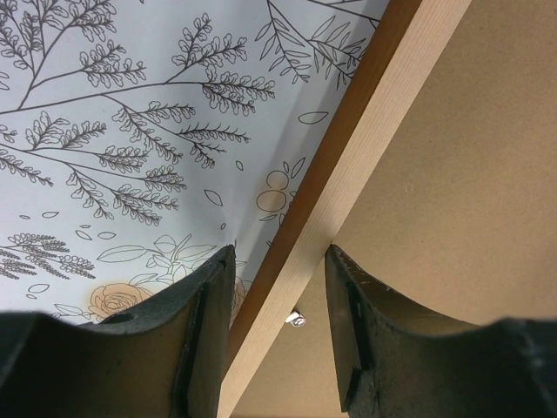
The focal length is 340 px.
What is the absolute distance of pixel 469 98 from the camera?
0.13m

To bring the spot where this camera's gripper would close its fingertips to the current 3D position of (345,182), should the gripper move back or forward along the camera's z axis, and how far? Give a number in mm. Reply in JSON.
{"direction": "back", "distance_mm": 22}

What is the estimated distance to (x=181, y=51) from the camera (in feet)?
0.36

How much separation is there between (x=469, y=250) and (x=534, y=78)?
82mm

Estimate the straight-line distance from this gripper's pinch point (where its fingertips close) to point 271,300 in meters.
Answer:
0.02

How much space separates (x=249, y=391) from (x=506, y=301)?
16.1cm

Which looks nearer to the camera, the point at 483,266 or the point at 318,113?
the point at 318,113

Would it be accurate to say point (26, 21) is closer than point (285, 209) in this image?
Yes

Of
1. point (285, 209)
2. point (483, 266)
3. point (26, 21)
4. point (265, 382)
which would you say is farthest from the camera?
point (265, 382)

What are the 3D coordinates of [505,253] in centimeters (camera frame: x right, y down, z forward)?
(11.5, 2.3, 17.6)

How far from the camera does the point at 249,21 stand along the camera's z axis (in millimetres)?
109

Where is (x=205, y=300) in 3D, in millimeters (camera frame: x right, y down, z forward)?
(-20, 24, 89)

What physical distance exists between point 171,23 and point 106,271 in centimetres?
10.5

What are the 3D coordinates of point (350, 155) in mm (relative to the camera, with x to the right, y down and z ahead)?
(24, -20, 122)

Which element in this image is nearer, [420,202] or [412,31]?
[412,31]

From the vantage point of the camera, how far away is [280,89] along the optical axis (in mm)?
122

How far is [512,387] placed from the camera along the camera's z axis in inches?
1.31

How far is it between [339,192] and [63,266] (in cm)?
12.0

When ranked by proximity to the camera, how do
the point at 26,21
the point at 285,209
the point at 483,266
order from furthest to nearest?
the point at 483,266
the point at 285,209
the point at 26,21

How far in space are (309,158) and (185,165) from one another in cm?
4.9

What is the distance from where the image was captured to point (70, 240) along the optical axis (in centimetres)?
13.8

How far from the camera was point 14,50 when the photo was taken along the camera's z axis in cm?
10.1

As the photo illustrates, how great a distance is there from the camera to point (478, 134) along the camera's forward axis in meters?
0.14

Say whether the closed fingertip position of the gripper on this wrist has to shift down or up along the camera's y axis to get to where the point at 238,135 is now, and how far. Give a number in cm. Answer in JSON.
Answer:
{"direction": "up", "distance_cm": 4.8}

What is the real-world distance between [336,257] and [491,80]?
8.9 cm

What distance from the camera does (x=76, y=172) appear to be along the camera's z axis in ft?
0.41

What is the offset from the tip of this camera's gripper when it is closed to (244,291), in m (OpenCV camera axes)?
(-0.017, 0.021, 0.022)
